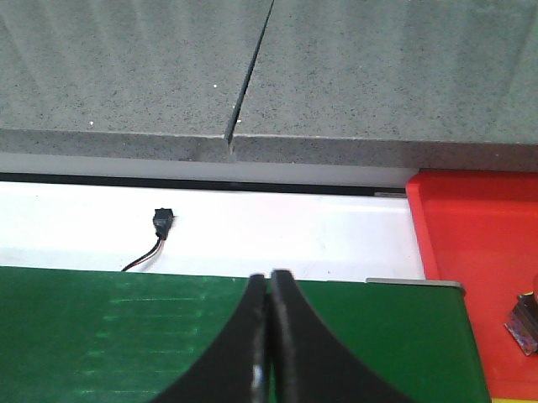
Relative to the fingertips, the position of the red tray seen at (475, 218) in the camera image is higher.
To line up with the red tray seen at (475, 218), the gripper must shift right.
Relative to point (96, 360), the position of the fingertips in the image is higher.
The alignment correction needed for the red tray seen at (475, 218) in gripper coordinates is 24 centimetres right and 13 centimetres down.
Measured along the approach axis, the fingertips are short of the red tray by 35 centimetres.
